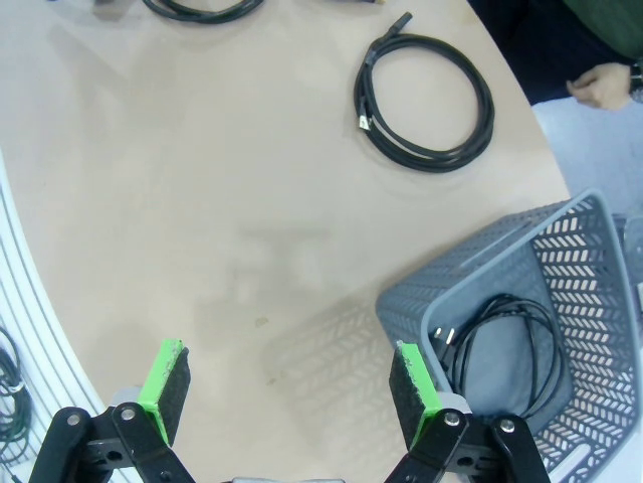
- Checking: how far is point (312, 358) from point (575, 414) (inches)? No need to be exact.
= 14
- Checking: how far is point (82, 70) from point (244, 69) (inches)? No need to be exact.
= 7
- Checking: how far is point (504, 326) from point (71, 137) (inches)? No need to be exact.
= 20
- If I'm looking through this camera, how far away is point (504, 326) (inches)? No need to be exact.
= 15
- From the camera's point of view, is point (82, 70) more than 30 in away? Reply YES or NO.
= NO.
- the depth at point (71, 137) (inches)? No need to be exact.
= 12
